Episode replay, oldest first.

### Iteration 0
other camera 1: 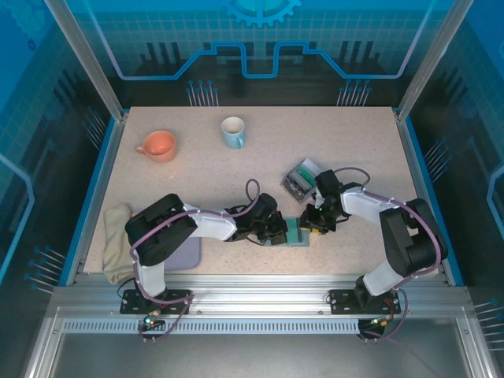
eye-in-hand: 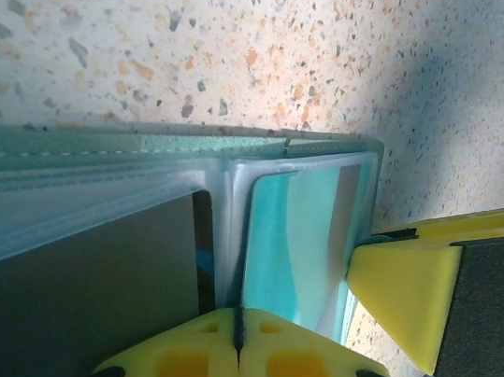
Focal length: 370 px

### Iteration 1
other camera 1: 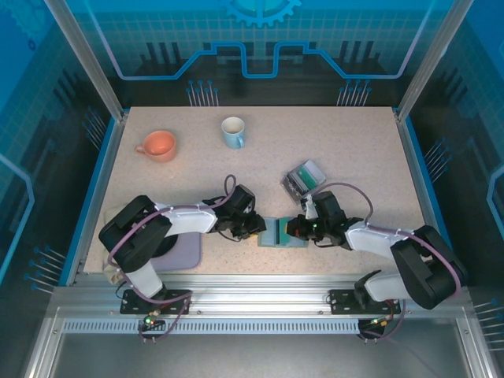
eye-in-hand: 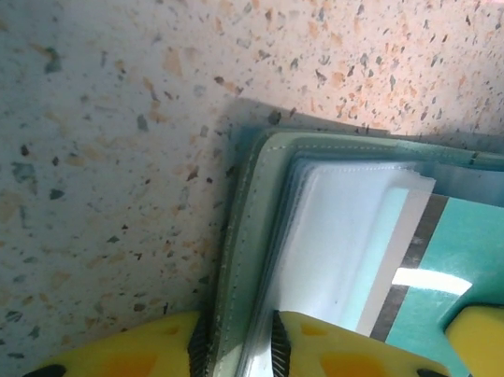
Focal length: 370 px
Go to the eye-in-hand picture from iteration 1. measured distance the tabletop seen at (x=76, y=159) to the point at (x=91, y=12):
0.9 inches.
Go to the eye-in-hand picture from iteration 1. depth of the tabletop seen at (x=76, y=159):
2.4 inches.
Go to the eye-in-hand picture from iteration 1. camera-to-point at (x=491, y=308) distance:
4.9 inches.
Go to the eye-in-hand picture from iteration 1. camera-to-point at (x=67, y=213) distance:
2.4 inches.
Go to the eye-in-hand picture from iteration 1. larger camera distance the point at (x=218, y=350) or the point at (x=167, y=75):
The point at (x=218, y=350).
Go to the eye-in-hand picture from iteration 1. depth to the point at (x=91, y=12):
2.1 inches.
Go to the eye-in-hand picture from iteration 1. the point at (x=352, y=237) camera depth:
4.1 inches.
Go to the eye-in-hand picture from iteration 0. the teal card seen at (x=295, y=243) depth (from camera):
4.2 inches.
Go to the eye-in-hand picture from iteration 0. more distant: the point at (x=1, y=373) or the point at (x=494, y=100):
The point at (x=494, y=100).
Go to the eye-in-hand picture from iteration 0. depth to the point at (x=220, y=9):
3.0 inches.
